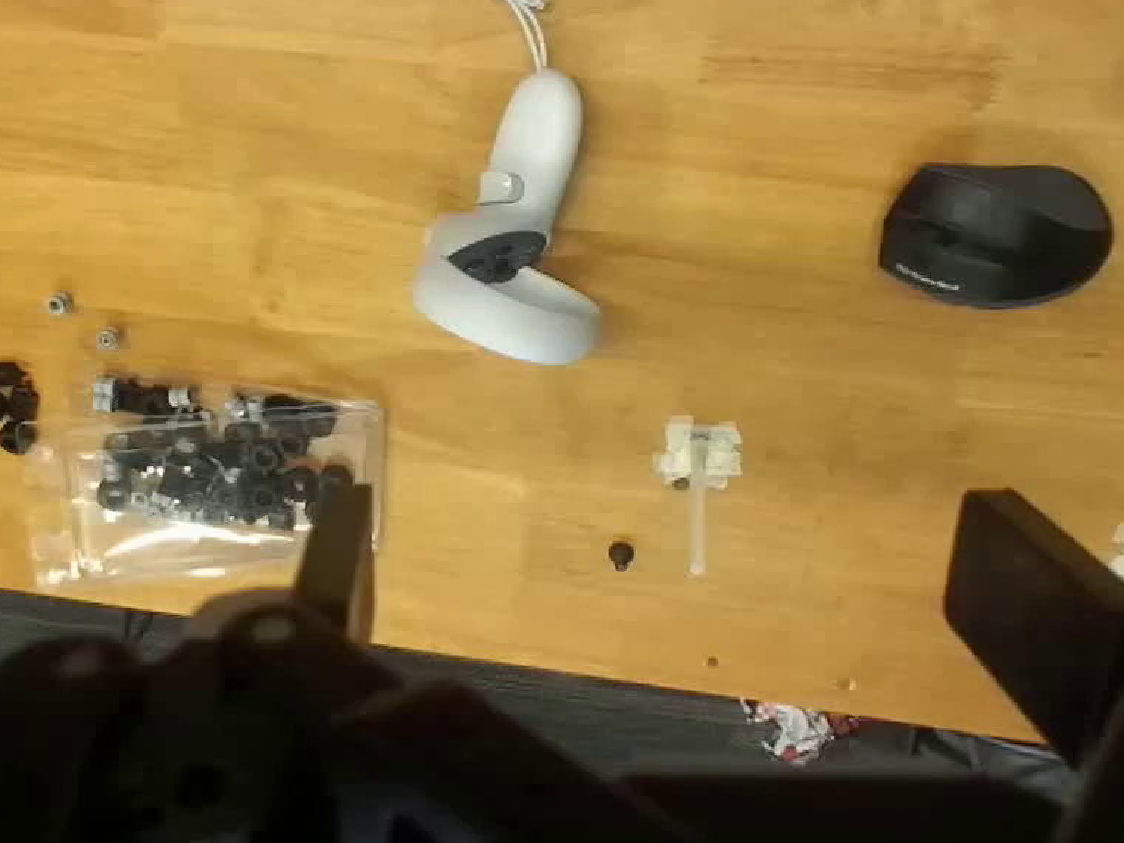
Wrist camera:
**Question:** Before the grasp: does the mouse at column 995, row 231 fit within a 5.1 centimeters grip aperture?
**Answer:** no

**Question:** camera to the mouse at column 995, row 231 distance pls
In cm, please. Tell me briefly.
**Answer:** In camera coordinates, the mouse at column 995, row 231 has a depth of 49.7 centimeters.

